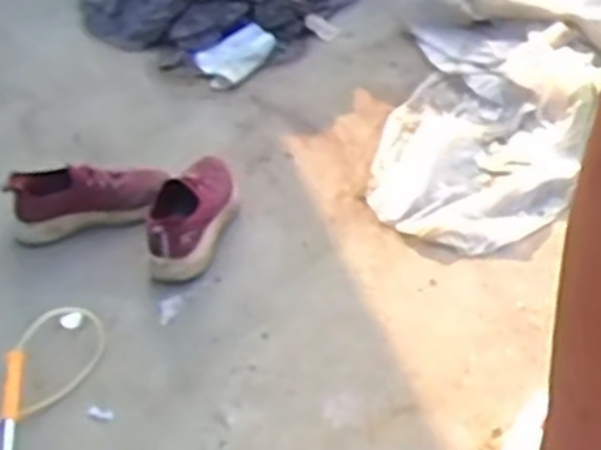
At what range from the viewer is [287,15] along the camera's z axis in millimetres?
1911

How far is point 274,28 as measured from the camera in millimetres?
1905

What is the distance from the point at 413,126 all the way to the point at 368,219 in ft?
0.812

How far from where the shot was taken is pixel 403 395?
115.8cm

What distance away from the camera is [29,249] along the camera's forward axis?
1.490 m

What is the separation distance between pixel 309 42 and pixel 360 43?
10.9 cm

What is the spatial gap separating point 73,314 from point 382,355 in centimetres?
45.6

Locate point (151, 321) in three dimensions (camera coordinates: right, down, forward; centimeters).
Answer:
(-21.9, 14.1, 133.6)

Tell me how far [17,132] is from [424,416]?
107.5 centimetres

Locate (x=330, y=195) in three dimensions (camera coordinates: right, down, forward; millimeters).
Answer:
(50, -49, 1493)

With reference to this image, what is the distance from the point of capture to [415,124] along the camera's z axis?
160.0cm

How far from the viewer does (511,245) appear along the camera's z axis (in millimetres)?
1332

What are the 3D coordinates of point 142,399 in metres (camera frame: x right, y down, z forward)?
(-0.211, 0.234, 1.216)

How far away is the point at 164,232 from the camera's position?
1317 mm

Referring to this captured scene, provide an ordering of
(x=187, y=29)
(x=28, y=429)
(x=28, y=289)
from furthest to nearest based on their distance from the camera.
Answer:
(x=187, y=29), (x=28, y=289), (x=28, y=429)

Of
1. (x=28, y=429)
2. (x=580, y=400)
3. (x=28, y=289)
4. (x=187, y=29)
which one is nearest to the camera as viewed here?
(x=580, y=400)

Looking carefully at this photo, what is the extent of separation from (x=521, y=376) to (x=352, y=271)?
0.323 meters

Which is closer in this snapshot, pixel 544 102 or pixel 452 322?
pixel 452 322

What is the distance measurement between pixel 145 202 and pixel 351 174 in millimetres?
345

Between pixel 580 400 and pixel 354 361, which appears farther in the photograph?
pixel 354 361

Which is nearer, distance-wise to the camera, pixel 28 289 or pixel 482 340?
pixel 482 340

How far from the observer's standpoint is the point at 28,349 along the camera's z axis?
127.8 cm

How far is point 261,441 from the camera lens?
1142 mm
